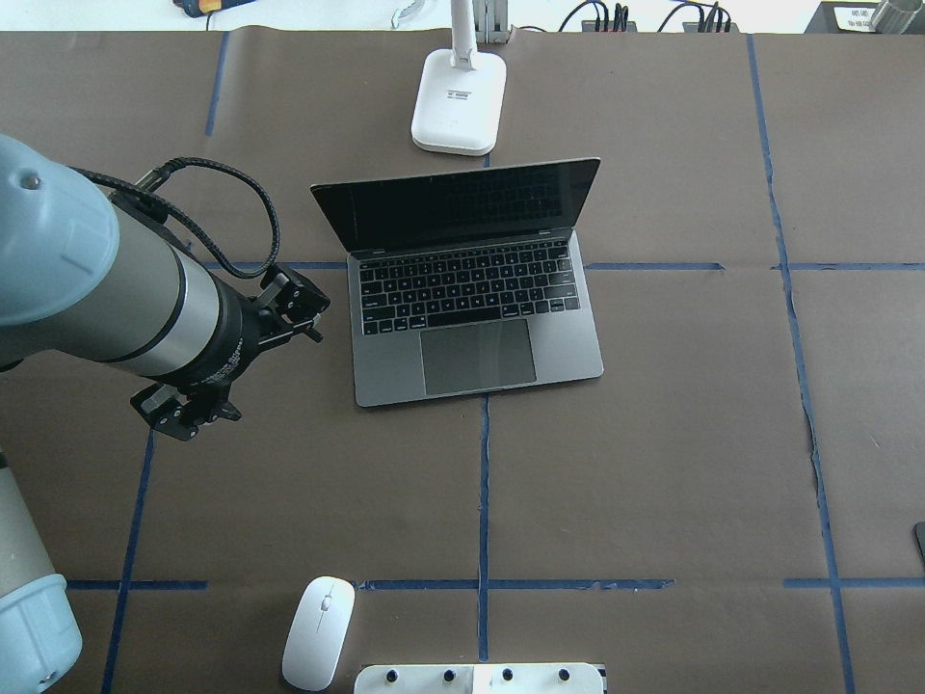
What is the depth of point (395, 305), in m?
0.86
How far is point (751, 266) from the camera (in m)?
0.90
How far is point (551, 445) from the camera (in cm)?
81.3
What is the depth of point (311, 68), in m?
1.02
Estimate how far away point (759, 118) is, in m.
0.98
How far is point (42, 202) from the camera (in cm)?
26.1
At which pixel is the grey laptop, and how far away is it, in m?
(409, 243), 0.895 m
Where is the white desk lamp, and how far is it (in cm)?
(458, 106), 96.6 cm
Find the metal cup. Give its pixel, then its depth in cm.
(894, 16), 107.5 cm
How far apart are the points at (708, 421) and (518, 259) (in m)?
0.32
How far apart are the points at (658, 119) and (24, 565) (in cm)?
91.7
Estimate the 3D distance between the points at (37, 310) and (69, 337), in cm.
3.4
